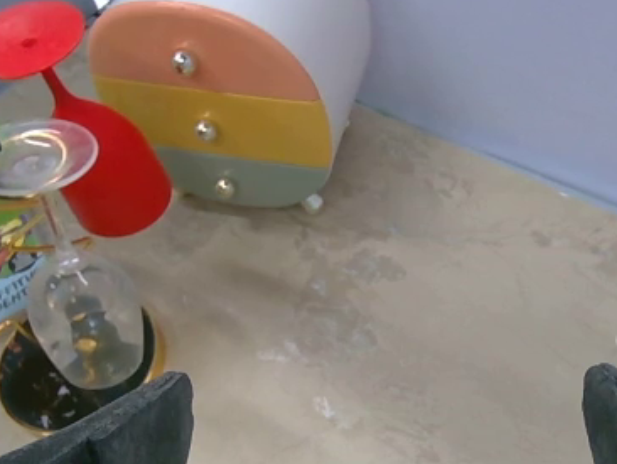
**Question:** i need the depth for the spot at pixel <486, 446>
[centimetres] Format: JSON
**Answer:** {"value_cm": 55.5}

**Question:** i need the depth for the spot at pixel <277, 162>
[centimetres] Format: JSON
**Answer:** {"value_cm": 66.4}

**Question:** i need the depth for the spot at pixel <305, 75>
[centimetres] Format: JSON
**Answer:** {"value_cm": 57.6}

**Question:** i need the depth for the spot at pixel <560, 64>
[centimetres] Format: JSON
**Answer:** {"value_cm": 64.4}

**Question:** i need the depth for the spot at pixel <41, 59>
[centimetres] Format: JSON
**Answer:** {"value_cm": 45.2}

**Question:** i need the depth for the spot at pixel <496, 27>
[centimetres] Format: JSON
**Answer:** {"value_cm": 66.2}

